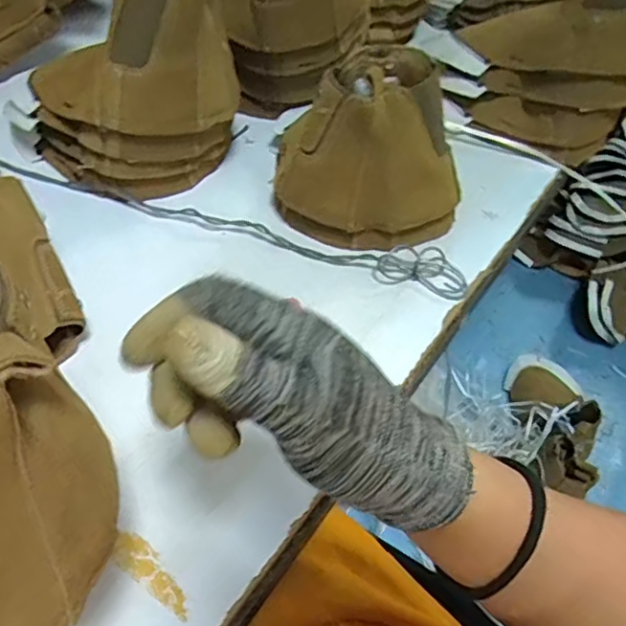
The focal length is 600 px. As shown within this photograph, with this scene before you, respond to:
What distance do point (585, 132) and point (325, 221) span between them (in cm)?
34.0

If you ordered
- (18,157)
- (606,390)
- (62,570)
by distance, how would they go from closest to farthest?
(62,570), (18,157), (606,390)

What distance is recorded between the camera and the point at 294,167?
21.26 inches

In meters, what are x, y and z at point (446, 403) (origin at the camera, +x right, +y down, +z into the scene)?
(0.296, 0.201, 1.322)

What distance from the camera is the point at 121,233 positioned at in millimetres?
600

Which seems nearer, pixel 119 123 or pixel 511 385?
pixel 119 123

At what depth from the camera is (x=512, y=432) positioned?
125.9cm

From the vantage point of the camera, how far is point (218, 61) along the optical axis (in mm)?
545

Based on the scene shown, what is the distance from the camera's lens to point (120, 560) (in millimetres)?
374

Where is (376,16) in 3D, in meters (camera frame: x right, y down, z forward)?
(0.081, -0.376, 0.756)

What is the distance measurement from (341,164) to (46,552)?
380mm

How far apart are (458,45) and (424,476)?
2.051 feet

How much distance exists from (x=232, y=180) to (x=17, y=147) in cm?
23.1

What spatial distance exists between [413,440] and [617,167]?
1695 millimetres

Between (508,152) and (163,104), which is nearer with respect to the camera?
(163,104)

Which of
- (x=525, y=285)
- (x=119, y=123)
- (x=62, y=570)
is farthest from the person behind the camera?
(x=525, y=285)

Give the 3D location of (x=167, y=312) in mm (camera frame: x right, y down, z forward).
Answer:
(-60, 0, 245)

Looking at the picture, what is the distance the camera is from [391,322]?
0.525 m

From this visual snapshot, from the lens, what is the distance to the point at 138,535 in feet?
1.257

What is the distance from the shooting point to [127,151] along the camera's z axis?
55.8 centimetres

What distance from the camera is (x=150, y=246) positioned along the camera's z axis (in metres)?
0.596

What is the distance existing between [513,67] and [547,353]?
3.249 feet
